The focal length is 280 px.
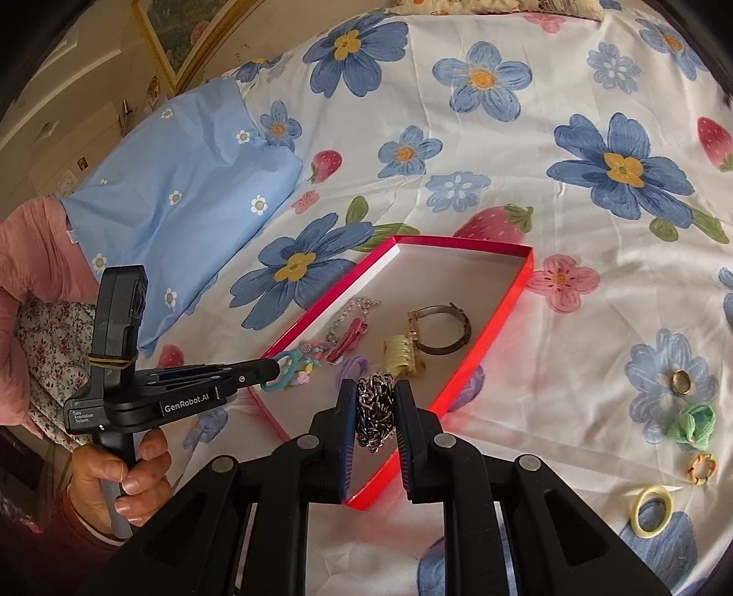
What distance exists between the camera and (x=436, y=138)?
47.0 cm

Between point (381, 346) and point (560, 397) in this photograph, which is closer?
point (560, 397)

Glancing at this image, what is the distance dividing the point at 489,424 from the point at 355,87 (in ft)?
2.12

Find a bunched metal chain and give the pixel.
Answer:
[376, 413]

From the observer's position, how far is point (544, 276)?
254 mm

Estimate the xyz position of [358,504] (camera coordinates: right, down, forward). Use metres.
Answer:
(-0.009, 0.126, 0.155)

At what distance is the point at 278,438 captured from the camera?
0.23 metres

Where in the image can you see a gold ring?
[681,382]

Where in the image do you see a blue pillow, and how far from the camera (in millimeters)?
(183, 202), 628 millimeters

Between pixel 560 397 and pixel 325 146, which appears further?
pixel 325 146

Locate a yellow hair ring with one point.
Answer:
(652, 510)

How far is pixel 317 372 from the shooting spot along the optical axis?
295mm

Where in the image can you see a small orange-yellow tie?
[702,466]

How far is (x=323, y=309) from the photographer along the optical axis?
35.5 centimetres

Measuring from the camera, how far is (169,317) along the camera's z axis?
52.0 centimetres

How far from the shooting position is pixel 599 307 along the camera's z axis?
199 mm

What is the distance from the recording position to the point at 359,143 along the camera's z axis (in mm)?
566

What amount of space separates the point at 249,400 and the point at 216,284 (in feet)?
1.26

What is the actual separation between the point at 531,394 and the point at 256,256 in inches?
22.21

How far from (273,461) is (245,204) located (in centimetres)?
69.4

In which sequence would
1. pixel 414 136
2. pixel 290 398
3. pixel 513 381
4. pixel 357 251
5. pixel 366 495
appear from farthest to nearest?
pixel 414 136
pixel 357 251
pixel 290 398
pixel 513 381
pixel 366 495

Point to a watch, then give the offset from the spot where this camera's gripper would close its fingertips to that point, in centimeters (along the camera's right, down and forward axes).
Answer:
(440, 330), offset (6.4, -2.0, 13.5)

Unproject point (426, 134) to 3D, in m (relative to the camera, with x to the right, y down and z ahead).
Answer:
(0.109, -0.360, 0.477)
